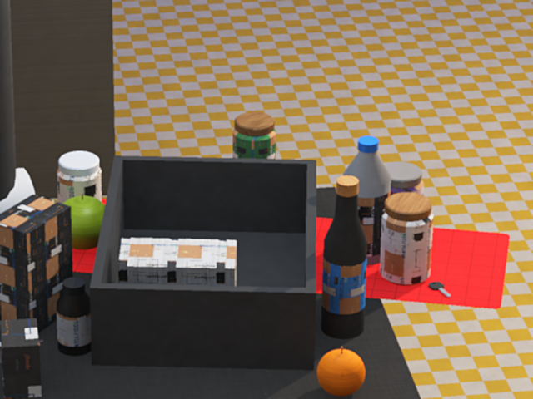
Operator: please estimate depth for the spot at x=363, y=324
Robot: 308 centimeters.
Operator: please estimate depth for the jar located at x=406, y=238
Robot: 316 centimeters.
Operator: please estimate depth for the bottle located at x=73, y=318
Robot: 299 centimeters.
